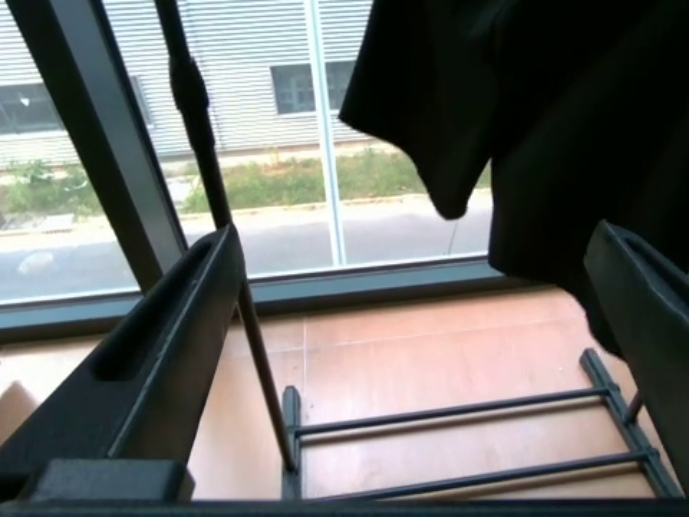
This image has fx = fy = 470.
> Could you estimate how far the spot at pixel <335, 325> is from the camera? Round it.
Close to 5 feet.
> Given the spot at pixel <503, 379> and the spot at pixel <79, 68>, return the one closer to the camera.
It's the spot at pixel <79, 68>.
> Does the spot at pixel <345, 457> lie beyond 6 feet of the camera?
no
> Can you measure the spot at pixel <406, 468> to the spot at pixel <79, 68>? Round it.
It comes to 4 feet.
> Find the depth of the spot at pixel <493, 293>. Round it.
About 5 feet from the camera.
> I need the actual distance from the spot at pixel <493, 293> to the spot at pixel <503, 379>, not the on-screen one. Round it.
Close to 1 foot.
> Is it more than 0.7 feet from the camera to the spot at pixel <191, 119>?
yes
